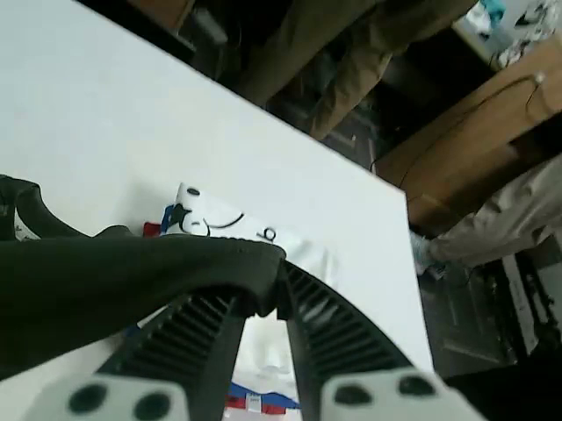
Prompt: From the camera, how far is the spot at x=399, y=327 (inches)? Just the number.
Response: 19.8

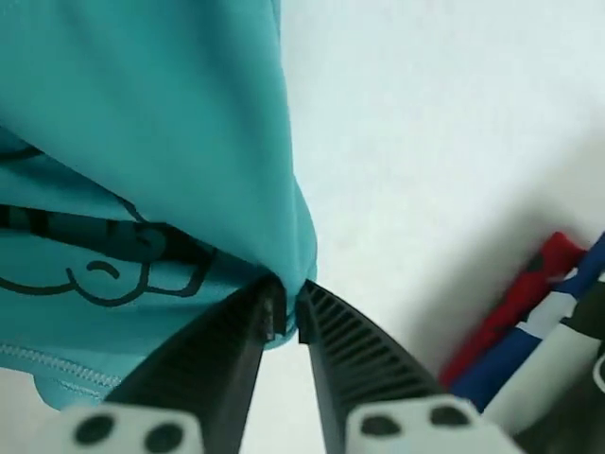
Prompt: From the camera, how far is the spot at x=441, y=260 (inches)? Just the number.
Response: 7.5

